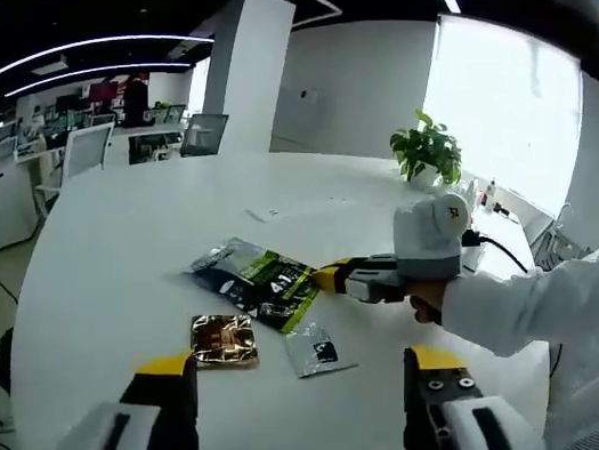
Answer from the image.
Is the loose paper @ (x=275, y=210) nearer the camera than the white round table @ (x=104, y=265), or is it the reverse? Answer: the white round table
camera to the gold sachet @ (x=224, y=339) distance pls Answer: approx. 20.1 centimetres
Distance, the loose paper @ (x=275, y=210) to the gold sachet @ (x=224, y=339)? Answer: approx. 32.2 centimetres
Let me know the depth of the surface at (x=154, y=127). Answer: approx. 211.2 centimetres
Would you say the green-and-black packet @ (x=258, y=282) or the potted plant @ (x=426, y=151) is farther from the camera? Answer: the potted plant
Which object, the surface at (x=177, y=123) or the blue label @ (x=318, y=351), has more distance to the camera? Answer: the surface at (x=177, y=123)
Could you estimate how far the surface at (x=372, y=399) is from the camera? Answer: approx. 16.4 centimetres
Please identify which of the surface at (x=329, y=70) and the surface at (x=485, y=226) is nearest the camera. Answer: the surface at (x=485, y=226)
